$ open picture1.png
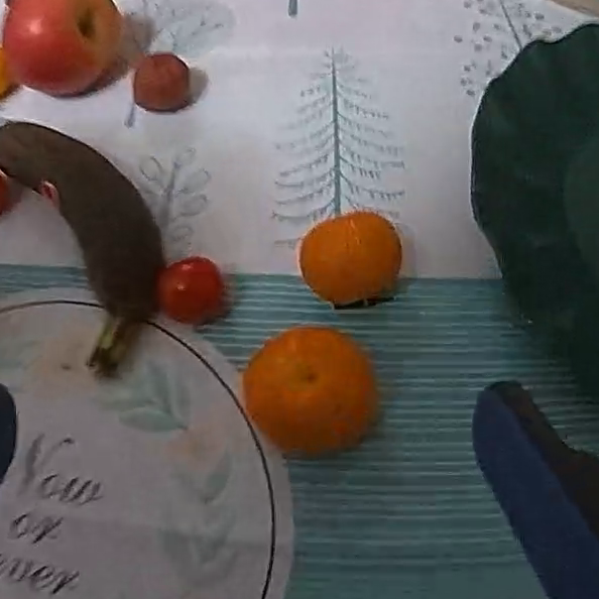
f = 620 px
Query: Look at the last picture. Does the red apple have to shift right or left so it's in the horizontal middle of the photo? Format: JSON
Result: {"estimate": "right"}
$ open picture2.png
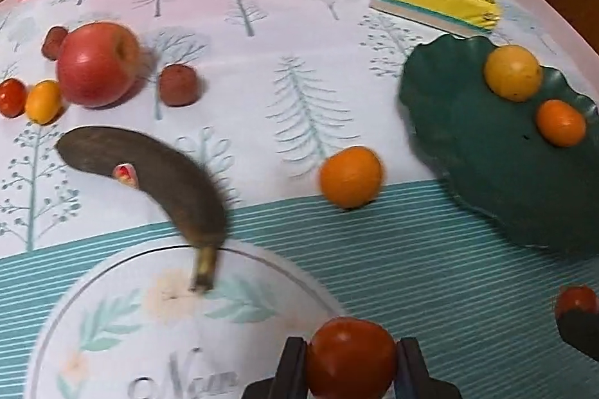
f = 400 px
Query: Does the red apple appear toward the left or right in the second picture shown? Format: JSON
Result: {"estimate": "left"}
